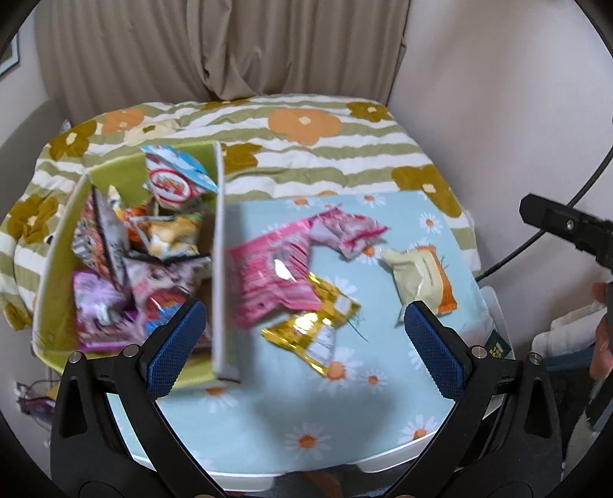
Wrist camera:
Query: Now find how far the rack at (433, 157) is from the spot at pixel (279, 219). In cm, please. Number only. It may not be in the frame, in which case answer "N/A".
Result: N/A
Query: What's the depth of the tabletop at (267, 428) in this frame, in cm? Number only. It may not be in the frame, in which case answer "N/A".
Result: 20.7
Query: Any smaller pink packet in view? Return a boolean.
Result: true
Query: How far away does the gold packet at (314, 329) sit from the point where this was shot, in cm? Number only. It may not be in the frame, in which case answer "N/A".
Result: 25.6
